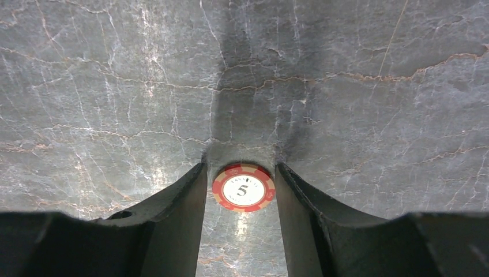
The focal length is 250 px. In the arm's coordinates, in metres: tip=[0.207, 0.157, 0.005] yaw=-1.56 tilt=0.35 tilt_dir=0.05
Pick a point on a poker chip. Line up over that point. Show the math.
Poker chip: at (243, 188)
Spot straight below the gripper: (240, 167)
Gap right in the picture ≈ 0.001 m
Gap up in the picture ≈ -0.014 m
Picture right, in the arm's axes = (cos(yaw), sin(yaw)) = (cos(-1.56), sin(-1.56)) = (0.011, -1.000)
Picture up, in the arm's axes = (-sin(yaw), cos(yaw)) = (1.000, 0.011)
Move = gap right · picture right + gap up · picture up = 0.001 · (0.011, -1.000) + (-0.014) · (1.000, 0.011) = (-0.014, -0.001) m
Target = tip + move = (0.207, 0.157) + (-0.014, -0.001) = (0.193, 0.156) m
Distance to move = √((-0.014)² + (-0.001)²) = 0.014 m
Lined up already (within 0.02 m)? 0.014 < 0.02, so yes
